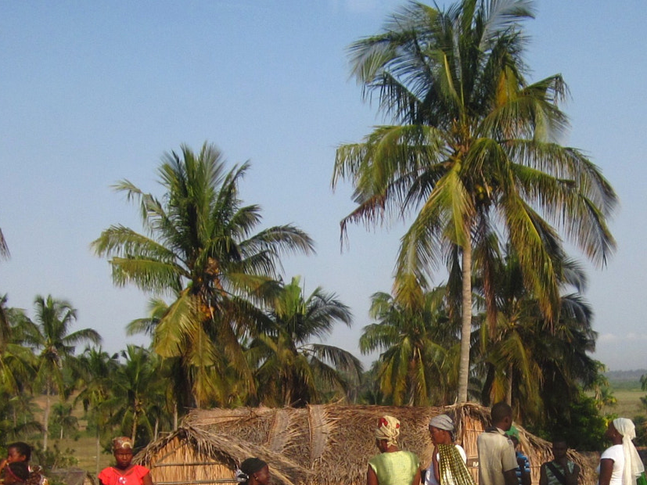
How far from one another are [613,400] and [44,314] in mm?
27684

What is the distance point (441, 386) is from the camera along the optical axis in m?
33.2

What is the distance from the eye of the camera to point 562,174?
17.7m

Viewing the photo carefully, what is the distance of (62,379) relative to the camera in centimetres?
4427

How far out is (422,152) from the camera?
17.9 meters

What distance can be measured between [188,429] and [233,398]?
27.9 feet

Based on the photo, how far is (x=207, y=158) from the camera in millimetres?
22772

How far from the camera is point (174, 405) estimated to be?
26.3 m

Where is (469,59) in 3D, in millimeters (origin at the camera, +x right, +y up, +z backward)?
(2510, 3149, -17944)

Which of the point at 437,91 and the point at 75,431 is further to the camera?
the point at 75,431

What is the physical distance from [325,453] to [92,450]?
63.3 meters

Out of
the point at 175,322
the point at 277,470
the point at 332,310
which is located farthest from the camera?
the point at 332,310

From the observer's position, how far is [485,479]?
27.4 ft

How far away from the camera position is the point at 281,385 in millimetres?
27716

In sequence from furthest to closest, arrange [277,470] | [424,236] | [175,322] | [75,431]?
[75,431] → [175,322] → [424,236] → [277,470]

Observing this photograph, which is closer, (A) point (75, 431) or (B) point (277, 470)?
(B) point (277, 470)

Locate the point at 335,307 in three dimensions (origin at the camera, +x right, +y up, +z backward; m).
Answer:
(0.35, -1.87, -29.87)

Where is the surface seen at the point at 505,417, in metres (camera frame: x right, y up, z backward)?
(1.57, -1.51, -8.84)

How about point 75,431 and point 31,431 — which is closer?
point 31,431

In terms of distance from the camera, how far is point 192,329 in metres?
21.8

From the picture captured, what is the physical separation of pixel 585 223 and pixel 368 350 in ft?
51.1

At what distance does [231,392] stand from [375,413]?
7.74 meters

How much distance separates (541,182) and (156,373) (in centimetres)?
1340
